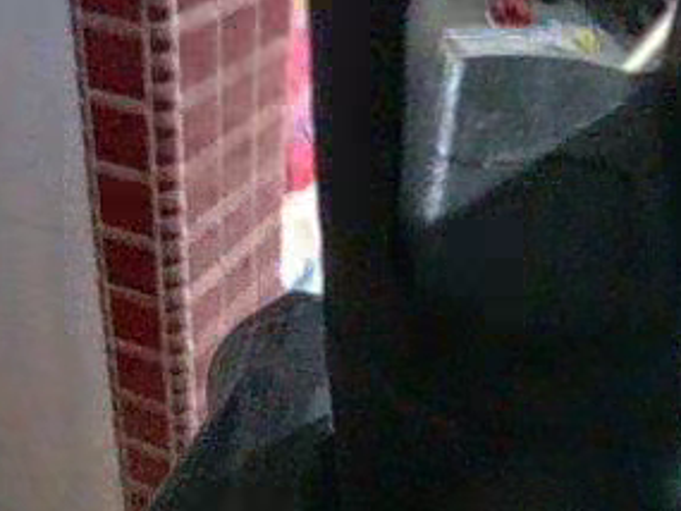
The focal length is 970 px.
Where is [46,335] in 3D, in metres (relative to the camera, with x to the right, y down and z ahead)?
(-0.226, 0.062, 0.754)

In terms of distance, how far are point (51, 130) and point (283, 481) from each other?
0.609 m

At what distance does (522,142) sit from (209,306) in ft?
2.155

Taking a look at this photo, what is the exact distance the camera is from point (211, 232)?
26.89 inches

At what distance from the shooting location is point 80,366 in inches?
29.68

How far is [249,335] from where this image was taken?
8.4 cm

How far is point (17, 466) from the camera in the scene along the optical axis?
2.863ft

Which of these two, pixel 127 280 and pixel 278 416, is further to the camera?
pixel 127 280

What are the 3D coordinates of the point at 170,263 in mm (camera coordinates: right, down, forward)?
(-112, 6, 650)

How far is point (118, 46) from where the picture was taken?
0.578 meters

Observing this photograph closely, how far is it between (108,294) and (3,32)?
19.0cm

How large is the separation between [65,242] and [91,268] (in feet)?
0.085

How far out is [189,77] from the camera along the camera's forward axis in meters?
0.600

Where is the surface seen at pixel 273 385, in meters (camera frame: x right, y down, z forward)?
(-0.005, 0.010, 0.072)

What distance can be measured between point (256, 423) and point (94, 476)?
79.8cm

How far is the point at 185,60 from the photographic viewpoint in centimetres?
58.8

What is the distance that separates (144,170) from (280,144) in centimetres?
16.1

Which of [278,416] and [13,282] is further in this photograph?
[13,282]

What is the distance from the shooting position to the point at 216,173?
66.3 cm

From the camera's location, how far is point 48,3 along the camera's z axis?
0.586 metres
